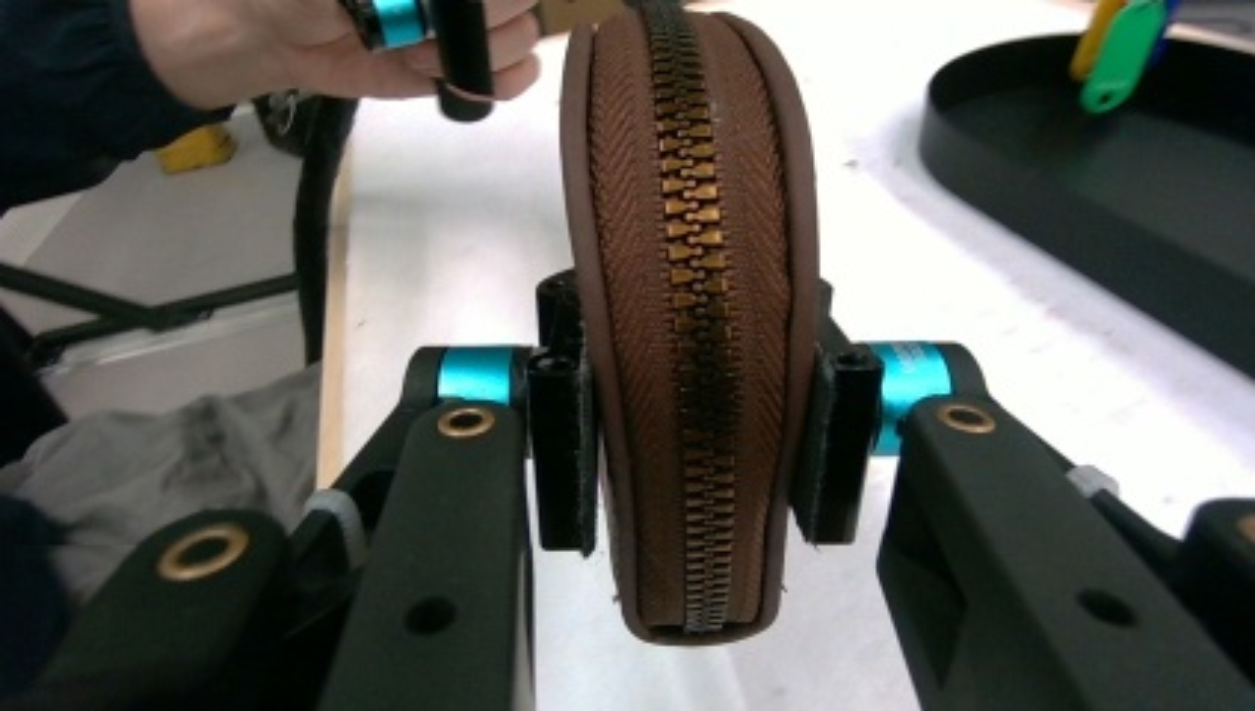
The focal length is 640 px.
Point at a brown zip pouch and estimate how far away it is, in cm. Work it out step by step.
Location: (685, 134)
Edges: (587, 331), (814, 311)
Apparent span = sqrt((814 - 587)**2 + (331 - 311)**2) = 228 px
Real span ~ 3.0 cm
Distance from the camera = focal length * real span / apparent span = 640 * 3.0 / 228 = 8.4 cm
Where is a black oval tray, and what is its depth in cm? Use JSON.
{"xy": [1123, 185], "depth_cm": 28.5}
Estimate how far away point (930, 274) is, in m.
0.258
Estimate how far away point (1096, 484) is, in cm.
7.2
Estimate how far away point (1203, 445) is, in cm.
18.6
